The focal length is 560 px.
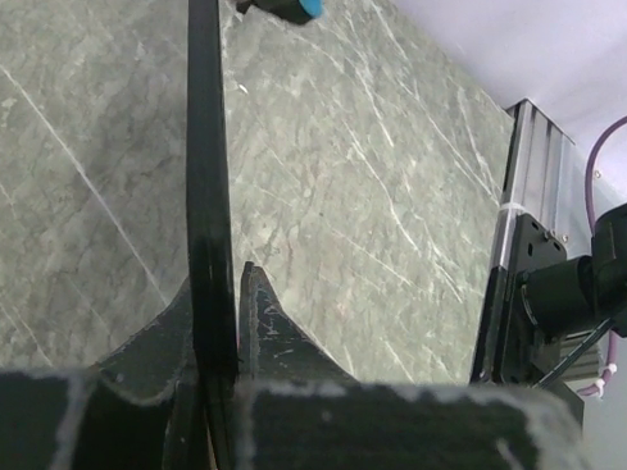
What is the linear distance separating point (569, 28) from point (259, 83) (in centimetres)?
39.2

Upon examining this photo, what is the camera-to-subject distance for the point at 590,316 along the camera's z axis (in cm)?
48.1

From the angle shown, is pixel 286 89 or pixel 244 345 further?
pixel 286 89

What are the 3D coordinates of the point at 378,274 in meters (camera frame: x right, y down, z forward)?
(0.050, 0.031, 0.443)

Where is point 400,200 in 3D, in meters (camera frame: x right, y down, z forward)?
(0.075, -0.031, 0.493)

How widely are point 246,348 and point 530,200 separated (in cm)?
58.9

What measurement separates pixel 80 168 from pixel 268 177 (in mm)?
139

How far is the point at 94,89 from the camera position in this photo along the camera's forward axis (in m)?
0.347

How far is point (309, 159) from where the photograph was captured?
44.4 centimetres

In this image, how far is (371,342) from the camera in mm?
412

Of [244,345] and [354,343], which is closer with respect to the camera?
[244,345]

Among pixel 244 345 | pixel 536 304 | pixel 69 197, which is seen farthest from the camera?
pixel 536 304

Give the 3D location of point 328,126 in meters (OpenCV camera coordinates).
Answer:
(0.012, -0.093, 0.473)

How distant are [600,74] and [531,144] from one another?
109 millimetres

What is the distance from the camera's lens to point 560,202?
25.99 inches

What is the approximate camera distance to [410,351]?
434mm

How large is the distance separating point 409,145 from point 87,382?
51.6 cm

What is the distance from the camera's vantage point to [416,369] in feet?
1.411

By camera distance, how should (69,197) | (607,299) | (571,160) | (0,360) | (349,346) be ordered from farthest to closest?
(571,160), (607,299), (349,346), (69,197), (0,360)

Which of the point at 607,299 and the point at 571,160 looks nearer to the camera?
the point at 607,299

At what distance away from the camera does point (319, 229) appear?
42.3 centimetres

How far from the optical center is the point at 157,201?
13.65 inches

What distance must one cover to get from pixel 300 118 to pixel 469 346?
23.5 cm
